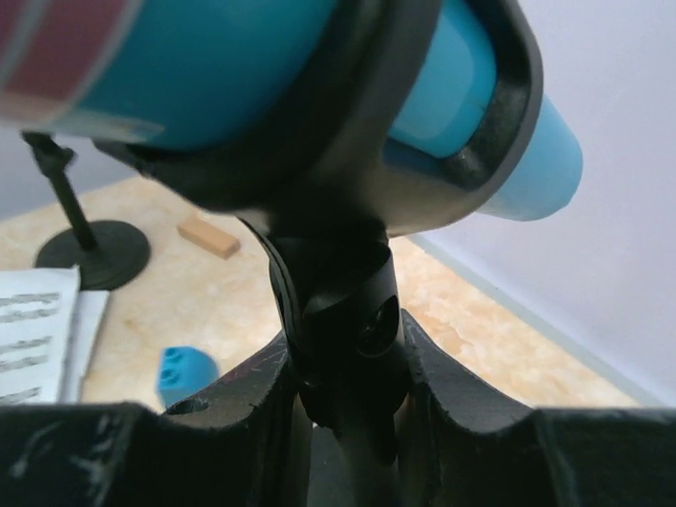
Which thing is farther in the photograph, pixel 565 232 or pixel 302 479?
pixel 565 232

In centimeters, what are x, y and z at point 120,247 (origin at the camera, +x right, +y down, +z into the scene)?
(-23.5, -0.6, 51.2)

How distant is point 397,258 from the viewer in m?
0.537

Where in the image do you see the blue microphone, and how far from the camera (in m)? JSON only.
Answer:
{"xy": [238, 73], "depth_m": 0.048}

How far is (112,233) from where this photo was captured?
0.526 meters

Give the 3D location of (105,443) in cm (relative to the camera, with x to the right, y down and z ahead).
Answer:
(-1.6, 1.3, 3.3)

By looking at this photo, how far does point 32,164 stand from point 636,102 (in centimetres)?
67.1

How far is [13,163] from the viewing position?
587 millimetres

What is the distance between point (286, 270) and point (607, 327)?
459mm

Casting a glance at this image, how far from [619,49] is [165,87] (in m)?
0.384

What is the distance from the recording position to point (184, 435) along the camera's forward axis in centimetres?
4.2

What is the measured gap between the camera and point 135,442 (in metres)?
0.035

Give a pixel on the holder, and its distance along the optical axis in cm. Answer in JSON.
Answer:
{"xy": [339, 306], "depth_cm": 7.8}

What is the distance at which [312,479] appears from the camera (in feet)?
0.375

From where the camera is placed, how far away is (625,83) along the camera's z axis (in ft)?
1.087

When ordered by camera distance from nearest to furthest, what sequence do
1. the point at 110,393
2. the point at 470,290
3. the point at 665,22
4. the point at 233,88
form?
the point at 233,88 < the point at 665,22 < the point at 110,393 < the point at 470,290

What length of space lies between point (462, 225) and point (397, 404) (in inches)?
17.57

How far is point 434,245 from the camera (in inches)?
21.88

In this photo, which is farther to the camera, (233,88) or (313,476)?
(313,476)
